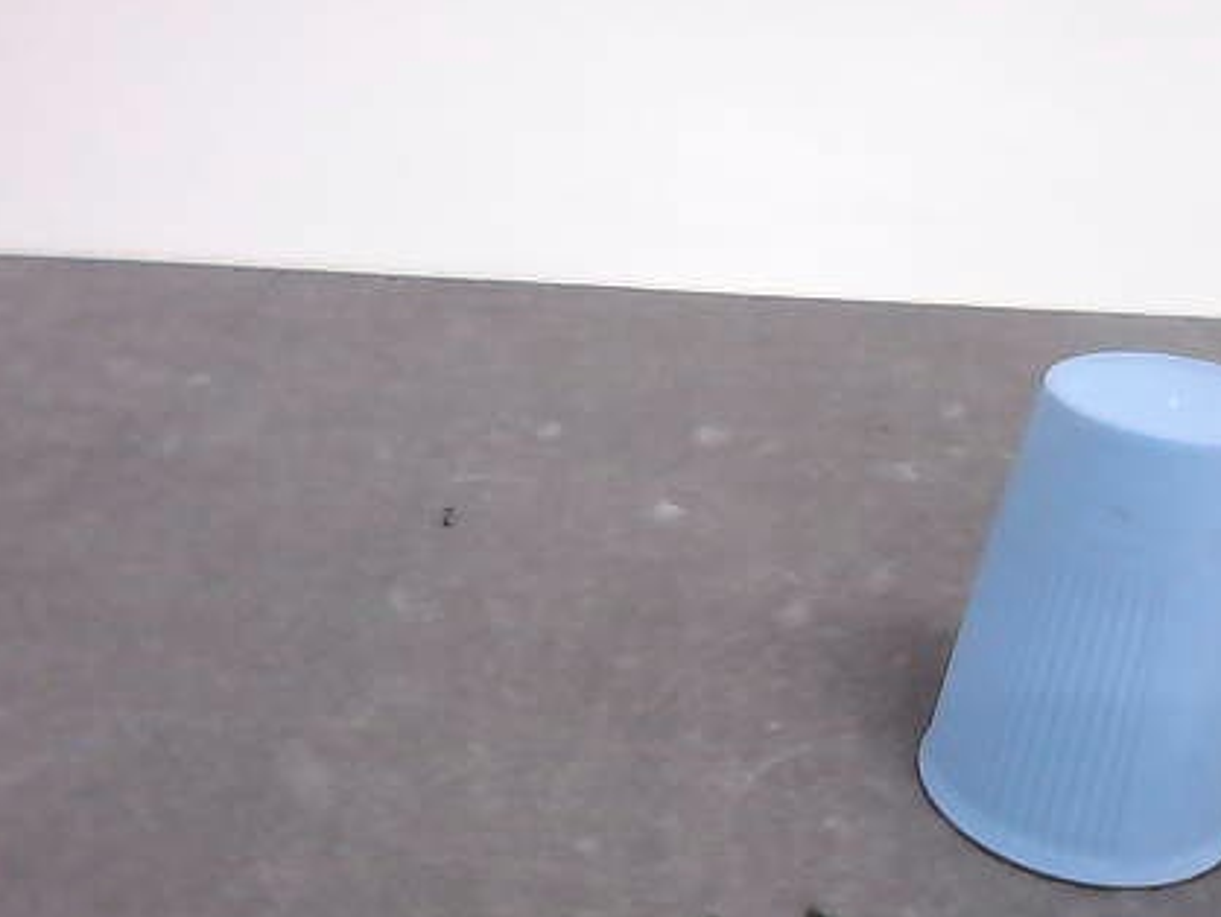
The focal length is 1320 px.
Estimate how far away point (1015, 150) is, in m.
0.692
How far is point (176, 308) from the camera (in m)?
0.635
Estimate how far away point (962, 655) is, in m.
0.339
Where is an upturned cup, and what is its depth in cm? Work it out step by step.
Position in the image: (1120, 626)
Endpoints: (1064, 879), (1156, 355)
Apparent span = √((1156 - 1064)² + (879 - 355)²) = 532 px
Physical span ≈ 12.8 cm
Distance from the camera = focal length · physical span / apparent span = 1320 · 12.8 / 532 = 31.8 cm
